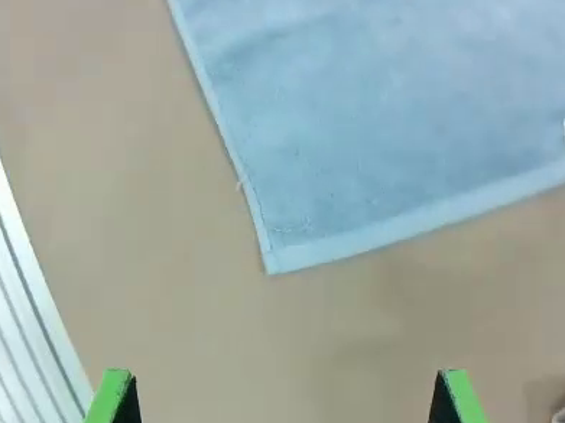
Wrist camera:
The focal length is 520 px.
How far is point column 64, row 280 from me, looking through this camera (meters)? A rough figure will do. The depth is 0.39 meters.
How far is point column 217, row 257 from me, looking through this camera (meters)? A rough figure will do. The depth is 0.39 meters.
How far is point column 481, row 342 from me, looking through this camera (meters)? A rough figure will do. The depth is 0.39 meters.
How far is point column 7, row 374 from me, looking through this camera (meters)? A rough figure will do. The depth is 0.54 meters.
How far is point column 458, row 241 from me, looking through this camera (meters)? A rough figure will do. The depth is 0.38 meters.
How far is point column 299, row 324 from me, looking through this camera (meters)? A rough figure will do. The depth is 0.39 meters.
